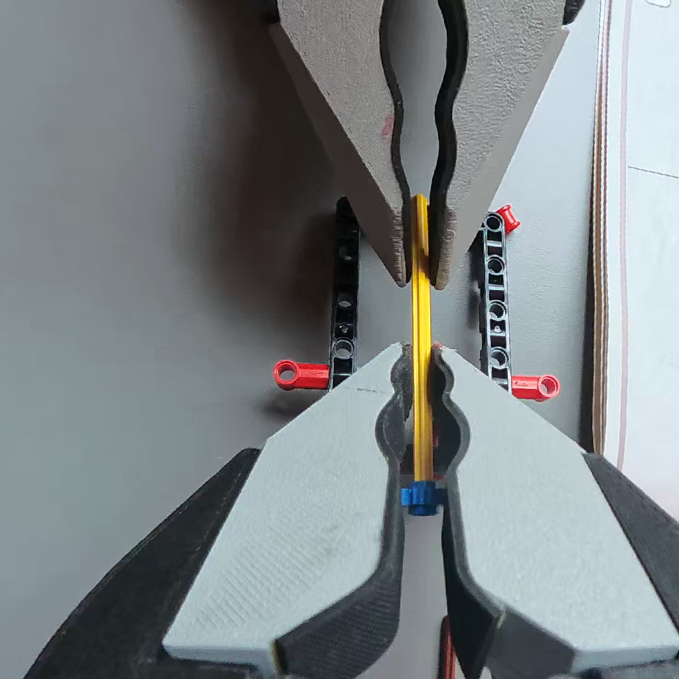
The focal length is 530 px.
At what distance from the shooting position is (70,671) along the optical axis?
0.206 ft

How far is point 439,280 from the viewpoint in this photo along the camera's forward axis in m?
0.144

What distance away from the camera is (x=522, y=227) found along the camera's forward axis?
188 millimetres

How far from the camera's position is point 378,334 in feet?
0.597

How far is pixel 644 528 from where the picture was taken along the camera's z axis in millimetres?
71

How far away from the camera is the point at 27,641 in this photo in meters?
0.167

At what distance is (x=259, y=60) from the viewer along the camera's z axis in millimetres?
195

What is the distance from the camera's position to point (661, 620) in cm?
5.7
